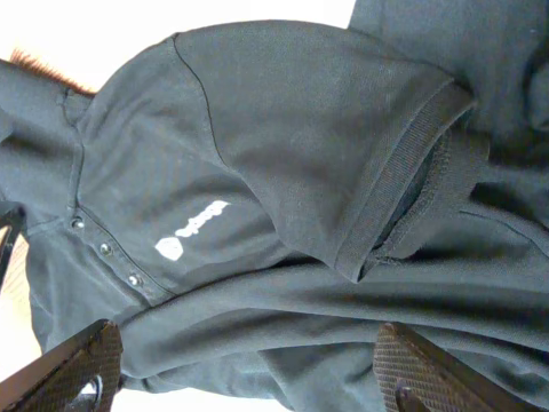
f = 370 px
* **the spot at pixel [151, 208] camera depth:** 30.3 centimetres.
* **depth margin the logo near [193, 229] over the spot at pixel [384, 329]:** 20.3 centimetres.
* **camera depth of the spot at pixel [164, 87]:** 25.4 centimetres.
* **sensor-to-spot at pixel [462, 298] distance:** 24.1 centimetres.
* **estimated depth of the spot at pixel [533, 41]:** 17.8 centimetres.
